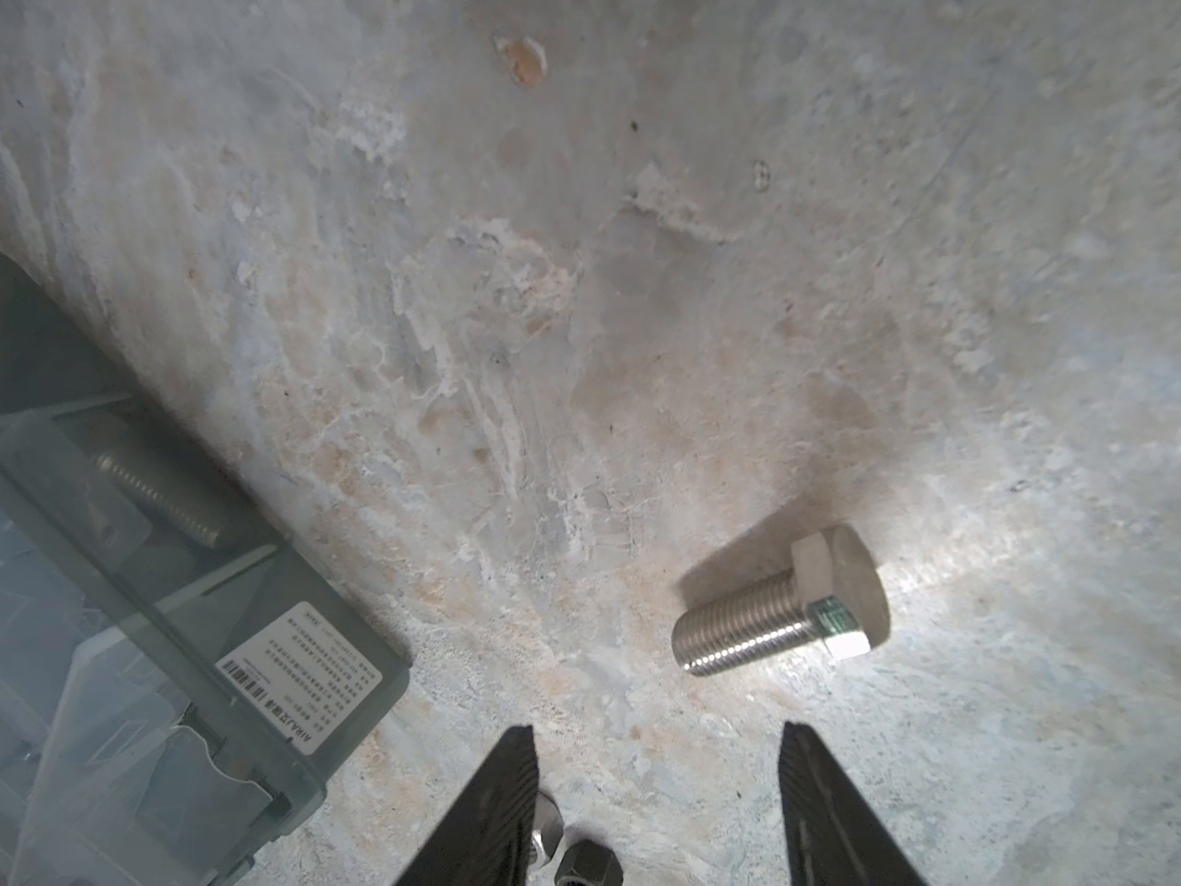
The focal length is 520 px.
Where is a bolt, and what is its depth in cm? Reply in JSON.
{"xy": [825, 603], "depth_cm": 11.0}
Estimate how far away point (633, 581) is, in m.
0.144
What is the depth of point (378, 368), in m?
0.146
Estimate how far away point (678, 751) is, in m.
0.161
